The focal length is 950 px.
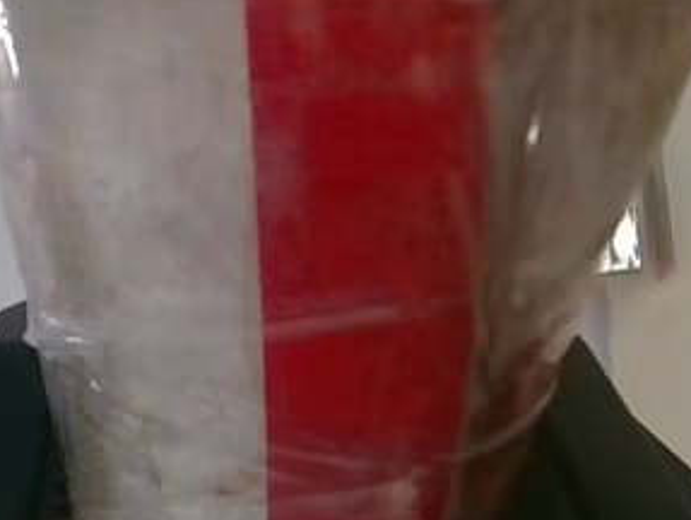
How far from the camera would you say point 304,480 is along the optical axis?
0.217 feet

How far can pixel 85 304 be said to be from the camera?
0.205 ft

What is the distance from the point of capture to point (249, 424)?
6.4 cm

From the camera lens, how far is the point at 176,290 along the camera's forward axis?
0.200 feet

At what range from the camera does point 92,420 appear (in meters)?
0.07

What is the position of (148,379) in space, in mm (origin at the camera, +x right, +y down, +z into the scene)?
(-13, 8, 64)

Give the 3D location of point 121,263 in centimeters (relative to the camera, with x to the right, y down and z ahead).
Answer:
(-1.5, 0.0, 6.1)

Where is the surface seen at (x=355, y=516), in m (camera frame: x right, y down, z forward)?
(0.000, 0.018, 0.069)

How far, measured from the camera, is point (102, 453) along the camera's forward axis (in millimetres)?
67

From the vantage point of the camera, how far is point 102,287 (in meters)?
0.06

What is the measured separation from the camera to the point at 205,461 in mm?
66

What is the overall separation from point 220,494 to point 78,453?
1.1 centimetres

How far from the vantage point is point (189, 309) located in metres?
0.06
